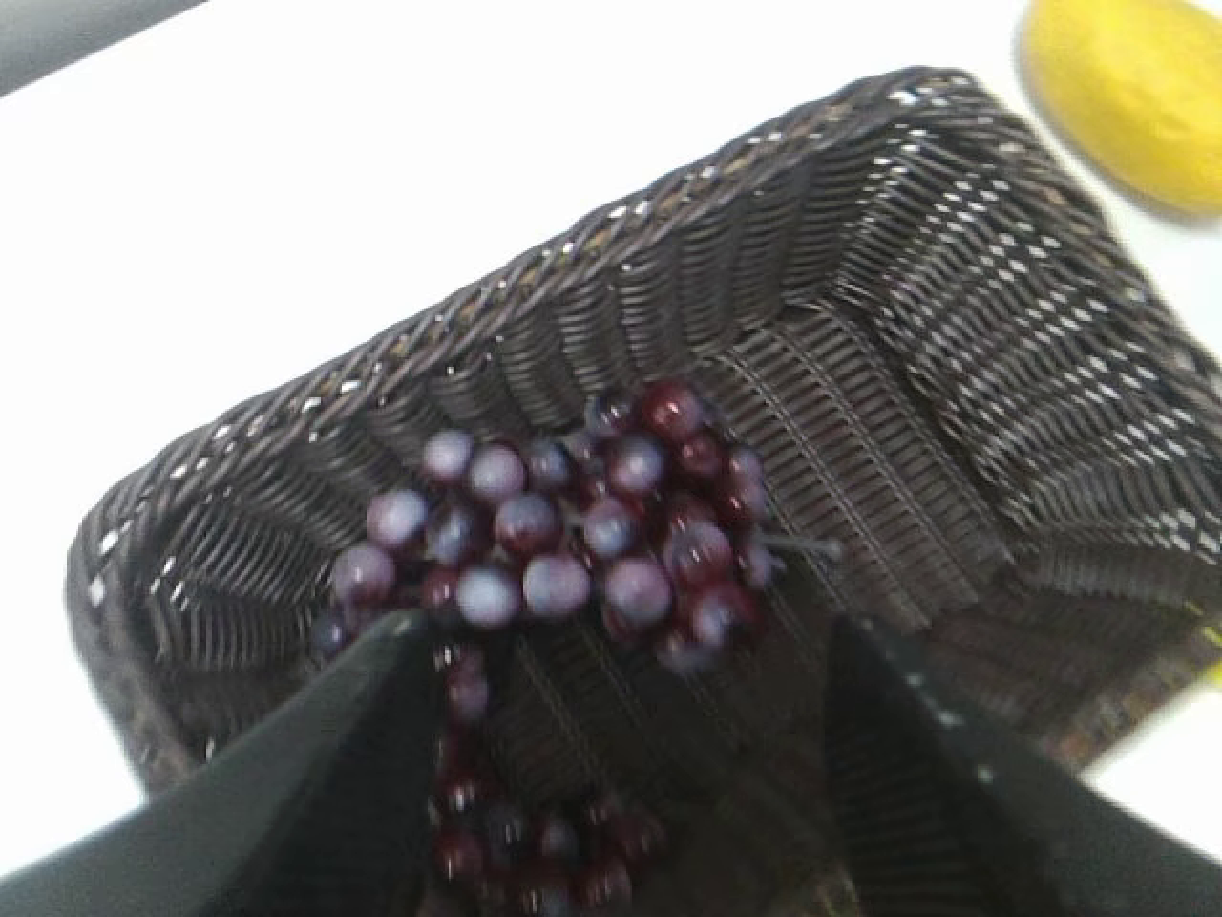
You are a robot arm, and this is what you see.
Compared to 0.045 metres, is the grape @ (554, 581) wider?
Nope.
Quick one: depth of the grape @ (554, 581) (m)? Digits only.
0.266
